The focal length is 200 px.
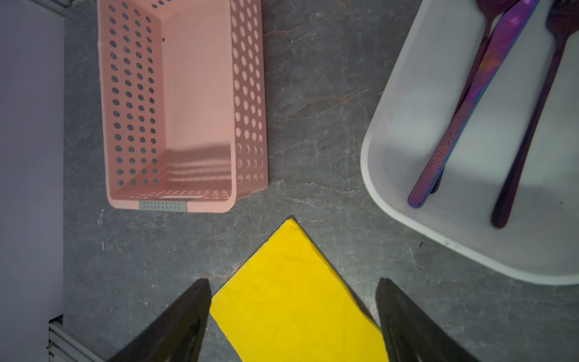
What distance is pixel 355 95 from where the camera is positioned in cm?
22.9

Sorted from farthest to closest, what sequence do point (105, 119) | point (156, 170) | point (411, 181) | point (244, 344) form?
point (156, 170), point (244, 344), point (105, 119), point (411, 181)

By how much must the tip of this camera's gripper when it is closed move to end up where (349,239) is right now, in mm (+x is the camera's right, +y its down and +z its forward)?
(67, 21, 142)

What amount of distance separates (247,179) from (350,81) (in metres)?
0.155

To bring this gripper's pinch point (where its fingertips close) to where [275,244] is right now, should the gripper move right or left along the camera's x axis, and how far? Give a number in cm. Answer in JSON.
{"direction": "left", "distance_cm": 2.2}

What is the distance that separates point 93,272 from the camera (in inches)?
17.35

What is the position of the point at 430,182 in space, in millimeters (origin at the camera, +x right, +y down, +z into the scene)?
(134, 7, 197)

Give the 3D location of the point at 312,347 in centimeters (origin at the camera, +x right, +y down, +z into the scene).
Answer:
(2.5, 20.4, 25.5)

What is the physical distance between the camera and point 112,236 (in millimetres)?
412

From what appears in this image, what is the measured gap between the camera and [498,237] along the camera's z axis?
0.185 m

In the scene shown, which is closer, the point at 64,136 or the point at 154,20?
the point at 154,20

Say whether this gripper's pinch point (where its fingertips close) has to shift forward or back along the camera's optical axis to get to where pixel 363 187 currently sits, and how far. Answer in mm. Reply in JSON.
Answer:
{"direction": "forward", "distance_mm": 135}

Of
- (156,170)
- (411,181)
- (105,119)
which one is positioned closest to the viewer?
(411,181)

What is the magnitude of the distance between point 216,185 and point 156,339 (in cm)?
25.5

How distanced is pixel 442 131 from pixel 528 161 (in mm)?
68

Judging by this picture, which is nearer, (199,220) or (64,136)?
(199,220)

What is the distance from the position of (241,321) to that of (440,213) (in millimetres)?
289

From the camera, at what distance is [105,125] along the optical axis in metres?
0.269

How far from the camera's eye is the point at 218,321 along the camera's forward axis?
31.0 centimetres

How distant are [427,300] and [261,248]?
0.195 metres

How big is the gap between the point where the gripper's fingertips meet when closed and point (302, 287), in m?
0.184

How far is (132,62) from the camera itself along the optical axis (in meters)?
0.300

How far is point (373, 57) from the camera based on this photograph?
0.222m

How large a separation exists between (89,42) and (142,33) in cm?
23.4

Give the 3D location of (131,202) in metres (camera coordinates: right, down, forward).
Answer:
(-0.200, 0.032, 0.251)

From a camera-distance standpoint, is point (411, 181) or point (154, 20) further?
point (154, 20)

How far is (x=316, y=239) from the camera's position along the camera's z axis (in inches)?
9.91
